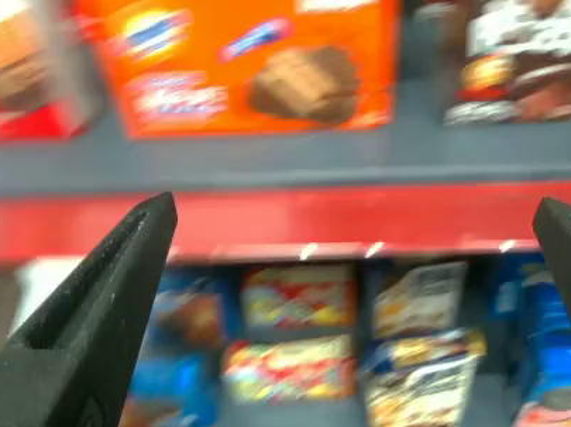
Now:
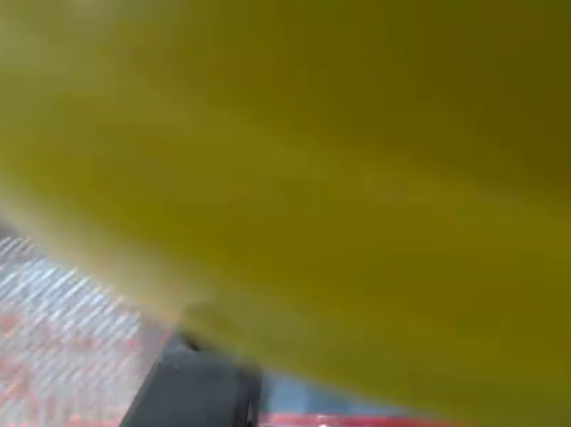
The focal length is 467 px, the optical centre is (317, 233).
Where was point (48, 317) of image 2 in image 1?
out of view
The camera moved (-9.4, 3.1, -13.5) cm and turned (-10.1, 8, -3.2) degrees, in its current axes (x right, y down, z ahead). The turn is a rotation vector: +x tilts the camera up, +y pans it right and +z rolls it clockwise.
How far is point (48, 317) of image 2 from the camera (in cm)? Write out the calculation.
In image 1: out of view, so can't triangulate
Depth by eye ≈ 35.6 cm
